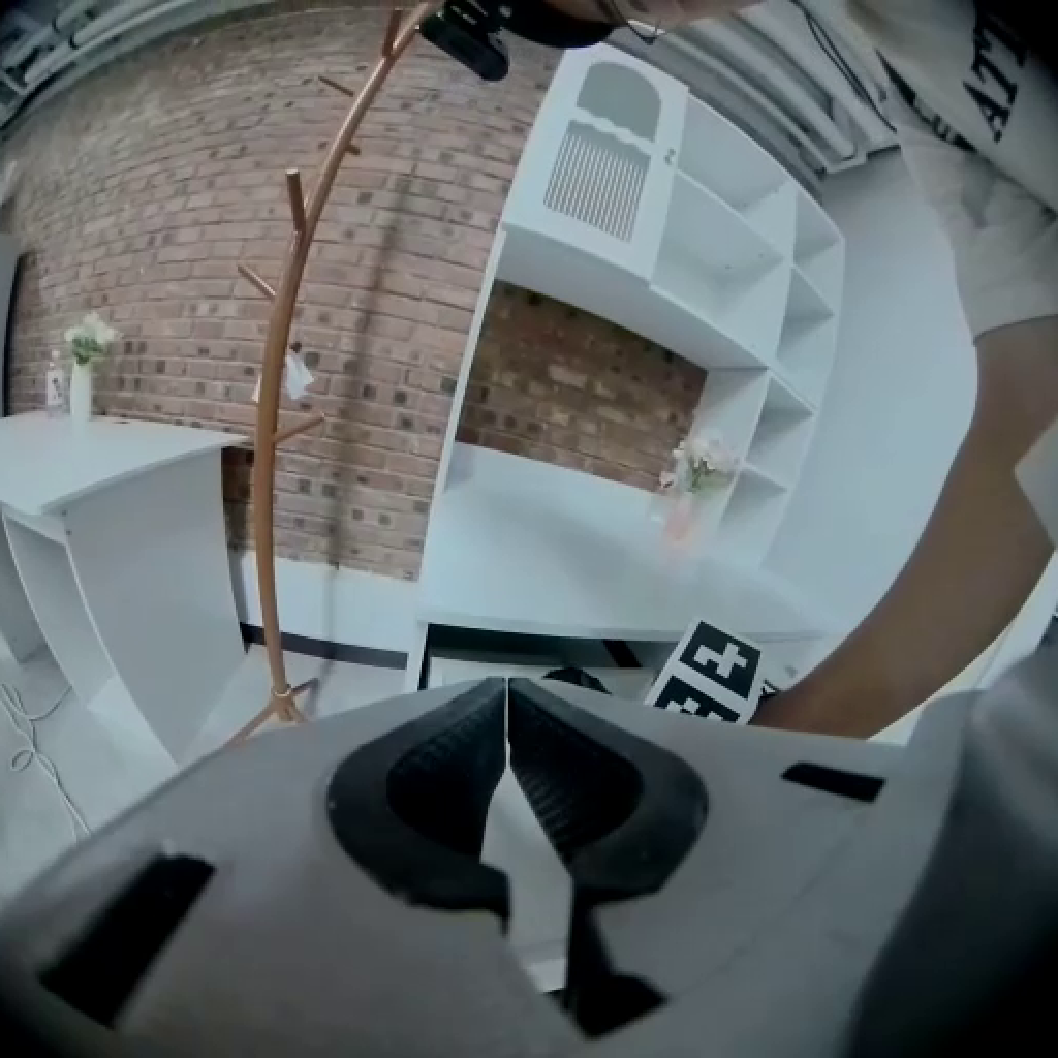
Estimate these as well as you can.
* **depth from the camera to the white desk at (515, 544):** 0.45 m.
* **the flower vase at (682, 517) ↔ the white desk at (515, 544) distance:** 0.55 m.
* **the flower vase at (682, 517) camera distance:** 0.76 m.
